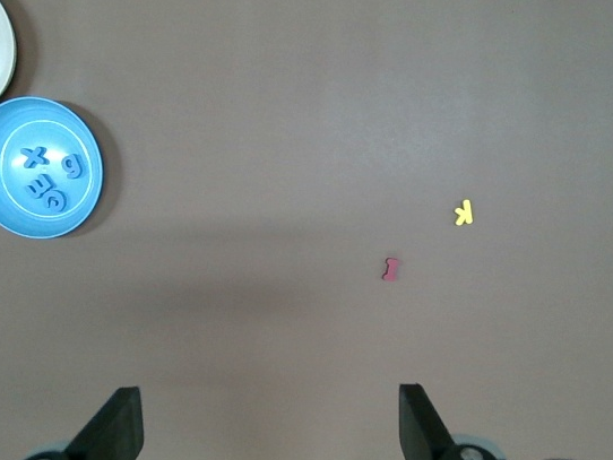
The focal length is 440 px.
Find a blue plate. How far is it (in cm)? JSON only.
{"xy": [34, 157], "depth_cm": 62.7}
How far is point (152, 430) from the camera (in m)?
0.680
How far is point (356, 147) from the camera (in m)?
0.601
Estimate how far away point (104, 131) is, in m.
0.622
